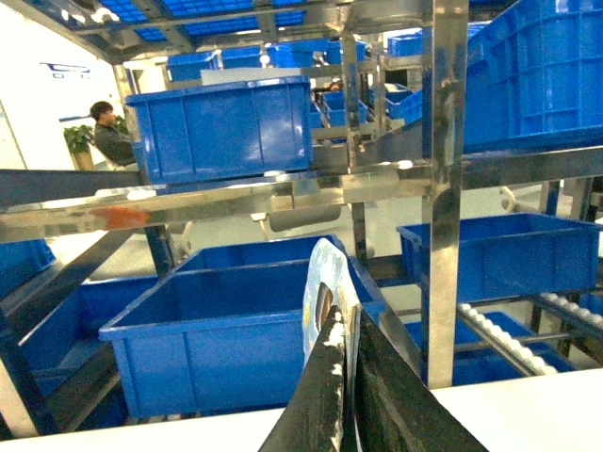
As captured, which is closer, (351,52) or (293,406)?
(293,406)

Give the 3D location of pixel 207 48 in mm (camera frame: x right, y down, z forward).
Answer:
(-284, -509, 1034)

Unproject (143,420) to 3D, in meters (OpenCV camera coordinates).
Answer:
(-0.304, 0.339, 0.682)

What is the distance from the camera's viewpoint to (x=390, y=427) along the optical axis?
0.068m

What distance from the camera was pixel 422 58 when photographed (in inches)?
18.15

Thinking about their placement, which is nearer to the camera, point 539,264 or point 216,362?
point 216,362

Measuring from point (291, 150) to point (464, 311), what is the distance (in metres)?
0.589

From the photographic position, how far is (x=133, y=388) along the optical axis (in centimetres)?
62.6

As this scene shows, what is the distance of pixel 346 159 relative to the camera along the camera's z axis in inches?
43.06

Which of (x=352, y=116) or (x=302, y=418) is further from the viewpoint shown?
(x=352, y=116)

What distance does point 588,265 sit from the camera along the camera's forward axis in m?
0.995

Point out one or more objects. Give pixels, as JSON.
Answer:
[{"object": "bag", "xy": [326, 301]}]

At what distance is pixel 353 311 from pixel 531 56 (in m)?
0.506

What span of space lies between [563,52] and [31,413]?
34.56 inches

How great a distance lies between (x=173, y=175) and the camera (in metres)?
0.742

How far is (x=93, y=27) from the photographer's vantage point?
0.866 m

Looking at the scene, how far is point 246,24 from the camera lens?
96.5 cm

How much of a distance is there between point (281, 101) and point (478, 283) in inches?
26.60
